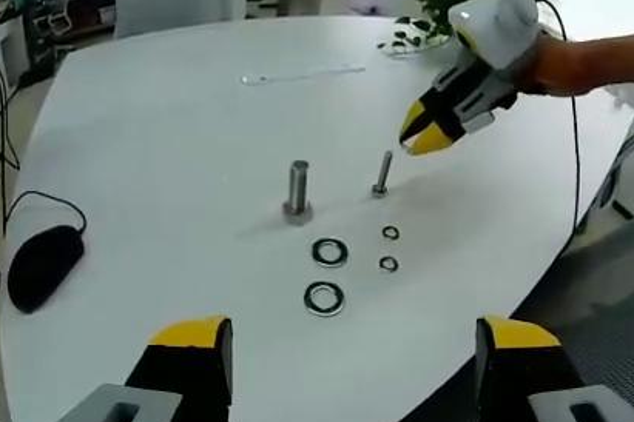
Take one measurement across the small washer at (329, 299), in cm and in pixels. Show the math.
Physical size ≈ 3.6 cm
Opposite edges: (304, 299), (344, 299)
Apparent size = 344 - 304 = 40 px
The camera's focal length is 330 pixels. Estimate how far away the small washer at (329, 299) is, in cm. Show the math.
Distance = focal length × physical size / apparent size = 330 × 3.6 / 40 = 29.7 cm
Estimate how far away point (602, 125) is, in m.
0.849
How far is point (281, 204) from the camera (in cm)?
36.3
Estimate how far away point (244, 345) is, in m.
0.229
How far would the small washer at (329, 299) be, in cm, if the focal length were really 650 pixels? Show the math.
Distance = focal length × physical size / apparent size = 650 × 3.6 / 40 = 58.5 cm
